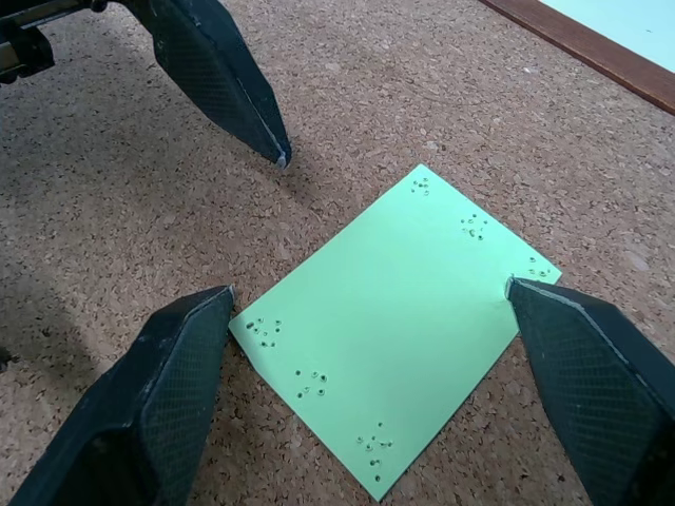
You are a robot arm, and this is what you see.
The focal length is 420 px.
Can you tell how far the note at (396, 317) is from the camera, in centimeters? 10.2 cm
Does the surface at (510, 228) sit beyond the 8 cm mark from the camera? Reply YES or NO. YES
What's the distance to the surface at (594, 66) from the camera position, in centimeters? 15.7 cm
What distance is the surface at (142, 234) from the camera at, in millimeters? 117 mm
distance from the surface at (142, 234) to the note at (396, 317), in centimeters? 7.4 cm
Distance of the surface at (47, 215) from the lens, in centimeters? 12.0 cm
